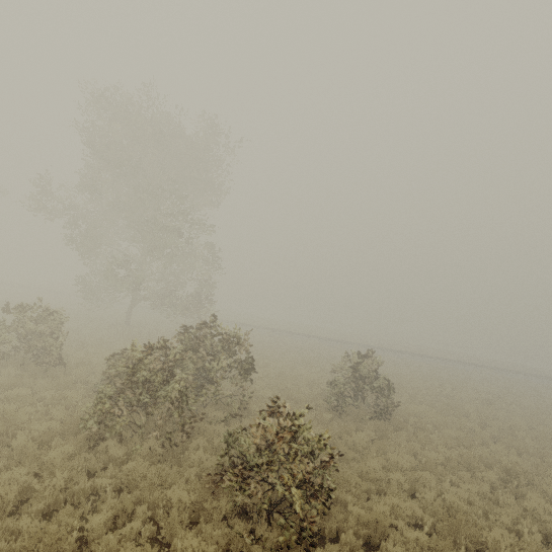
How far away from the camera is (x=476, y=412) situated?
675 inches

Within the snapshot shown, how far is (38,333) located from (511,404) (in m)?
26.1

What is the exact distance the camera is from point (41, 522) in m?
5.22

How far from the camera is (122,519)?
19.5 feet

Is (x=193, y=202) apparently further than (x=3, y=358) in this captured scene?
Yes

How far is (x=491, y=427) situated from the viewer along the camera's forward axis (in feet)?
49.4

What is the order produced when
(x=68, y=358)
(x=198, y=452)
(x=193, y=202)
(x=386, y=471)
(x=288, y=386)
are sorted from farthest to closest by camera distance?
(x=193, y=202) > (x=288, y=386) > (x=68, y=358) > (x=386, y=471) > (x=198, y=452)

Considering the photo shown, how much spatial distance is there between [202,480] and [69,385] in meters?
8.52

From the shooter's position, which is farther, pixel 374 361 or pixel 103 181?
pixel 103 181

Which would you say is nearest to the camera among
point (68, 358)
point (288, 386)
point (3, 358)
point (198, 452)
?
point (198, 452)

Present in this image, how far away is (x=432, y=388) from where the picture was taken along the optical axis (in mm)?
21757

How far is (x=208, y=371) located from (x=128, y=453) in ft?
12.2

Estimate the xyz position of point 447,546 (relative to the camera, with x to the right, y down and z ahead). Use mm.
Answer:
(3329, 5310, 6394)

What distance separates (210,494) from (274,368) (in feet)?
49.2

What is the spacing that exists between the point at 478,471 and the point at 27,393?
1511 centimetres

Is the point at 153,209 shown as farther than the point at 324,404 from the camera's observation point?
Yes

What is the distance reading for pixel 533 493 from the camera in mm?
9029

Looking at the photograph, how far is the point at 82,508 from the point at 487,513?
32.0 feet

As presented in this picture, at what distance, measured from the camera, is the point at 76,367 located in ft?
45.8

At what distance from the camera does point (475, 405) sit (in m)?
19.0

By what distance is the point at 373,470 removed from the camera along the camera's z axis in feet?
29.1
